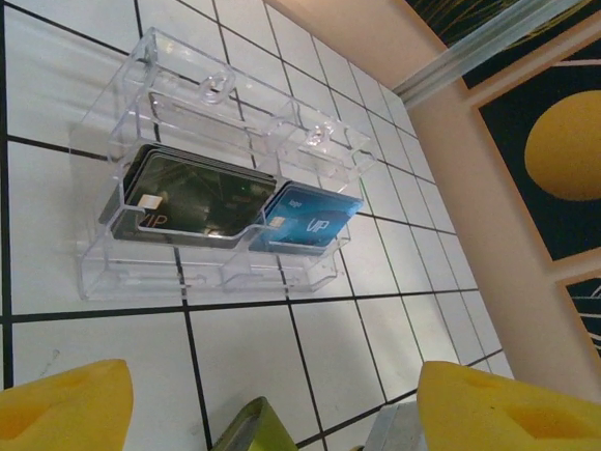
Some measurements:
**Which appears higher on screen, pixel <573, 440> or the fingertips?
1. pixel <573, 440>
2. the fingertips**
2. the fingertips

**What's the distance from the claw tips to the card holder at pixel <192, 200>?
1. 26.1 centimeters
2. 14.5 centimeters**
2. 14.5 centimeters

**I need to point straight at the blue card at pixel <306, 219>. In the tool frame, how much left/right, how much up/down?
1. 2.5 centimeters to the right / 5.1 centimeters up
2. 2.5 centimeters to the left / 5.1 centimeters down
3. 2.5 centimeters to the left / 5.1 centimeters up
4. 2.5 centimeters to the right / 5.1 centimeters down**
4. 2.5 centimeters to the right / 5.1 centimeters down

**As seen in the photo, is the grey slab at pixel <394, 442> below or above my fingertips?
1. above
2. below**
2. below

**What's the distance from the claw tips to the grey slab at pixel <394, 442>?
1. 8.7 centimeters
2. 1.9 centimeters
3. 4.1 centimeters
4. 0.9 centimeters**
1. 8.7 centimeters

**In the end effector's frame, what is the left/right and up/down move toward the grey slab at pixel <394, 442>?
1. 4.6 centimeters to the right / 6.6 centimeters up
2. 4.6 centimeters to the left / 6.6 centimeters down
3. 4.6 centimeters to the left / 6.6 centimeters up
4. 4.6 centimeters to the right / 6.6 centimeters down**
4. 4.6 centimeters to the right / 6.6 centimeters down

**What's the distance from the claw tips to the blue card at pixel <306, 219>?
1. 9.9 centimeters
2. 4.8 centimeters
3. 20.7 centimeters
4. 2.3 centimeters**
3. 20.7 centimeters

